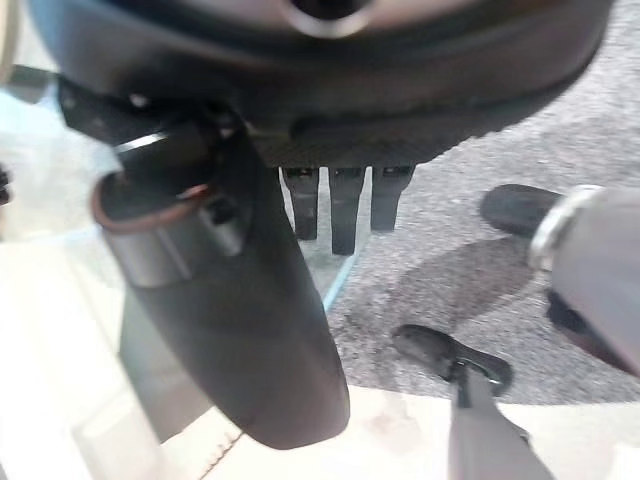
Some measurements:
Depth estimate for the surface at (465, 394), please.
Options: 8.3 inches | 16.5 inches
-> 16.5 inches
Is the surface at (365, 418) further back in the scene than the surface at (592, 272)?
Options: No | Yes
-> Yes
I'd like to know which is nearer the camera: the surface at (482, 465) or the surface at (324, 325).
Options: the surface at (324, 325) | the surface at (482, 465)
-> the surface at (324, 325)
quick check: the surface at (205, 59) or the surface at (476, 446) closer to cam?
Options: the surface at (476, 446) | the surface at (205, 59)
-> the surface at (205, 59)
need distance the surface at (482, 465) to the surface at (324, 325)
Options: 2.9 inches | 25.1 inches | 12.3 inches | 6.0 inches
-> 12.3 inches
